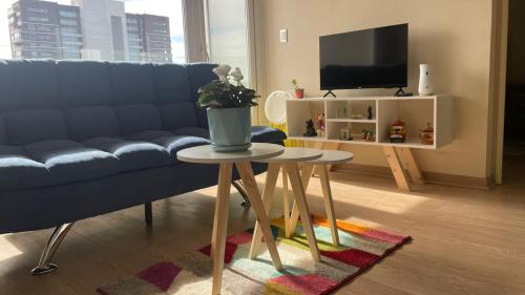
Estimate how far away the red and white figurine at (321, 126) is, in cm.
354.6
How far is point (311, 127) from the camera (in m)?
3.557
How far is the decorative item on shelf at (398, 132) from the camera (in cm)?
299.6
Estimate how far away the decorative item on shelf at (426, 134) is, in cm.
287.7
